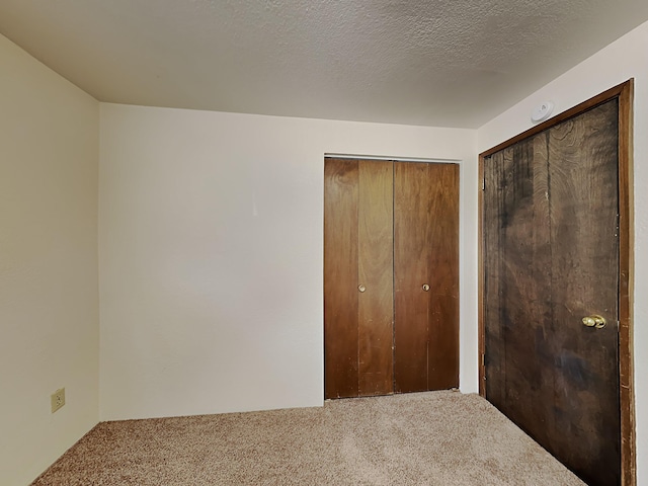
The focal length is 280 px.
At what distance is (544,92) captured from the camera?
1.71 metres

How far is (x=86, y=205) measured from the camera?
185 centimetres

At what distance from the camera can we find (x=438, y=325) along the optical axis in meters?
2.37

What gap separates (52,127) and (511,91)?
9.15 feet

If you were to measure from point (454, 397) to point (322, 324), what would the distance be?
4.10ft

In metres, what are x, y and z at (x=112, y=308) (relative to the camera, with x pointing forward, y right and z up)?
(1.96, -1.49, -0.46)

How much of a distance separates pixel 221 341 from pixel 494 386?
6.99 ft

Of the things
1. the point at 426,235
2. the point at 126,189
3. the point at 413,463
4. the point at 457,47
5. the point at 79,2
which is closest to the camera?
the point at 79,2

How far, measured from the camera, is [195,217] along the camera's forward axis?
2.05m

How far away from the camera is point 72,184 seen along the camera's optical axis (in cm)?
173

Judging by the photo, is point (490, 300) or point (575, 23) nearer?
point (575, 23)

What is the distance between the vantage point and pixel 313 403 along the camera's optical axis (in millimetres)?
2172

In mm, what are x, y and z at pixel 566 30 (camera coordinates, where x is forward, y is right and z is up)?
(1264, 1100, 962)

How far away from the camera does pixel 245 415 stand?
2.05 m

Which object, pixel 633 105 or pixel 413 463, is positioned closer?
pixel 633 105

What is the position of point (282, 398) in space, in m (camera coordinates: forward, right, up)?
(2.15, -0.32, -1.20)

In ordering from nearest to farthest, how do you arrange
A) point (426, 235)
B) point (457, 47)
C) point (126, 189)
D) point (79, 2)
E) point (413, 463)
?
point (79, 2), point (457, 47), point (413, 463), point (126, 189), point (426, 235)

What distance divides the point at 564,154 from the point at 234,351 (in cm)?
249

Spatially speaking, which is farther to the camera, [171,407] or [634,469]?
[171,407]

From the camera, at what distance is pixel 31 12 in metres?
1.17

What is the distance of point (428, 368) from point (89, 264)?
2678mm

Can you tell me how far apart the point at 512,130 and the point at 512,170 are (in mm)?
287

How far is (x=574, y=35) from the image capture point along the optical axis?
129 cm
